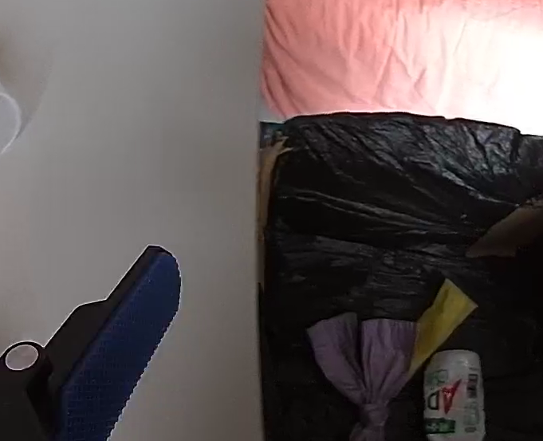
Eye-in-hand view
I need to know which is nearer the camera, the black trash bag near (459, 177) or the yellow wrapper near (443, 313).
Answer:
The black trash bag
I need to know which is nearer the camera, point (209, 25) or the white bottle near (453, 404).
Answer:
Point (209, 25)
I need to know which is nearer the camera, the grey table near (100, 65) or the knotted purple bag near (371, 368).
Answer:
The grey table
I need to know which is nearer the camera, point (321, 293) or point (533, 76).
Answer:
Point (321, 293)
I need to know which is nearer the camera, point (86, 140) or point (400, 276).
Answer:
Point (86, 140)
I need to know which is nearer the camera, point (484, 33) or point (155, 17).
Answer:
Point (155, 17)
